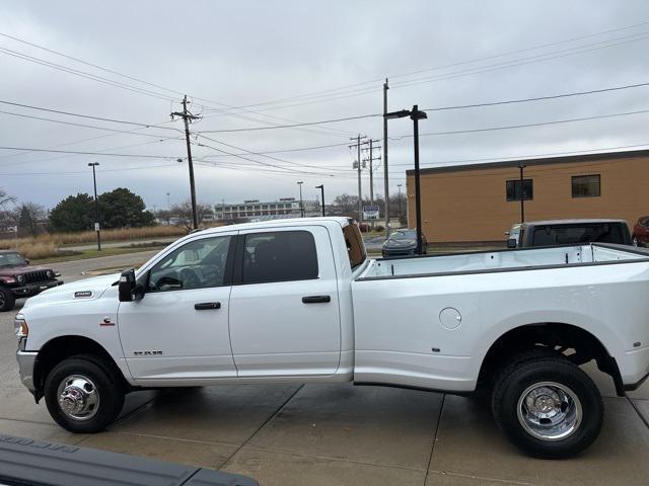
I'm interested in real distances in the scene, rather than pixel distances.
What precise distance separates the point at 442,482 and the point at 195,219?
33120 mm

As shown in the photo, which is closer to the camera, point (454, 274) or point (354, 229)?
point (454, 274)

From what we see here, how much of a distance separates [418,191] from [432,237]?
23.4 meters

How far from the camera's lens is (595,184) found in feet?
110

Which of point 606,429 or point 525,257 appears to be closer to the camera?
point 606,429

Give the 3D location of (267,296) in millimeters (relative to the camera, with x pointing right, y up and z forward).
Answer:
(-484, -449, 4191)

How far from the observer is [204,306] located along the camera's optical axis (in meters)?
4.27

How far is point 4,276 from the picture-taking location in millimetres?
13602

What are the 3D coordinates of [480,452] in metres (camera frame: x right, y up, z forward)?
(1.20, -1.62, 3.83)

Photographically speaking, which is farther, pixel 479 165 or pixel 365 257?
pixel 479 165

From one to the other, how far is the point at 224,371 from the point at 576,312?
286cm

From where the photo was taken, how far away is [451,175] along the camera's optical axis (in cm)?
3591

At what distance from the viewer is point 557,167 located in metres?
34.0

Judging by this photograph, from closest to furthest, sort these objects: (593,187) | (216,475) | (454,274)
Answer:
1. (216,475)
2. (454,274)
3. (593,187)

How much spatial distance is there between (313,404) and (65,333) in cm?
245

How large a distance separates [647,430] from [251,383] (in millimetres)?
3313

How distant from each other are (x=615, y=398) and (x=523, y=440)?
175 centimetres

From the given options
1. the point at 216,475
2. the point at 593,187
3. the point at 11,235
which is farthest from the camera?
the point at 11,235

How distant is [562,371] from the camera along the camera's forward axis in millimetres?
3641

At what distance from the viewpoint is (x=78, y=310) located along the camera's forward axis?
454 centimetres

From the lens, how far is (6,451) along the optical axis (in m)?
2.12

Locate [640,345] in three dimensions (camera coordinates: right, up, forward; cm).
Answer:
(229, -75, 360)

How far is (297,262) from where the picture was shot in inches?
169
